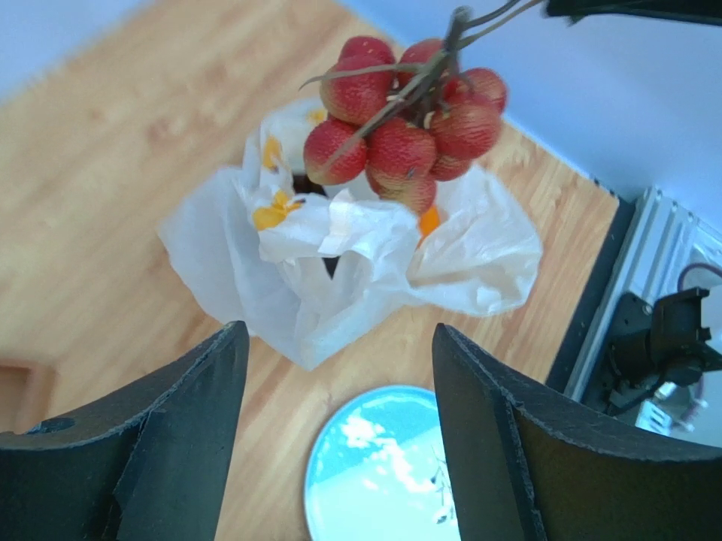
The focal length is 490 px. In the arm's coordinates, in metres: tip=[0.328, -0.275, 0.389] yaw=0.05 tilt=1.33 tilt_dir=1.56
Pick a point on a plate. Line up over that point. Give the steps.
Plate: pixel (377, 476)
Going straight down, the gripper lands at: (262, 454)
Error right in the picture ~ 0.115 m
Error up in the picture ~ -0.018 m
Picture right, in the arm's axes = (cos(yaw), sin(yaw)) = (cos(0.05), sin(0.05)) = (0.999, 0.050)
Picture up, in the arm's axes = (-sin(yaw), cos(yaw)) = (-0.050, 0.999)
Move = error right * picture right + error up * picture up = 0.115 * (0.999, 0.050) + (-0.018) * (-0.050, 0.999) = (0.116, -0.012) m
Target = tip + move = (0.328, -0.275) + (0.116, -0.012) = (0.444, -0.287) m
Distance to move = sqrt(0.116**2 + (-0.012)**2) = 0.117 m
Lined up before the move (within 0.02 m)? 0.117 >= 0.02, so no
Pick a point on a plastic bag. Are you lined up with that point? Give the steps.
Plastic bag: pixel (253, 275)
Going straight down, the gripper lands at: (262, 454)
Error right in the picture ~ -0.025 m
Error up in the picture ~ 0.119 m
Picture right, in the arm's axes = (cos(yaw), sin(yaw)) = (cos(0.05), sin(0.05)) = (0.999, 0.050)
Picture up, in the arm's axes = (-sin(yaw), cos(yaw)) = (-0.050, 0.999)
Move = error right * picture right + error up * picture up = -0.025 * (0.999, 0.050) + 0.119 * (-0.050, 0.999) = (-0.031, 0.118) m
Target = tip + move = (0.328, -0.275) + (-0.031, 0.118) = (0.297, -0.157) m
Distance to move = sqrt((-0.031)**2 + 0.118**2) = 0.122 m
Lined up (within 0.02 m)? 0.122 >= 0.02, so no
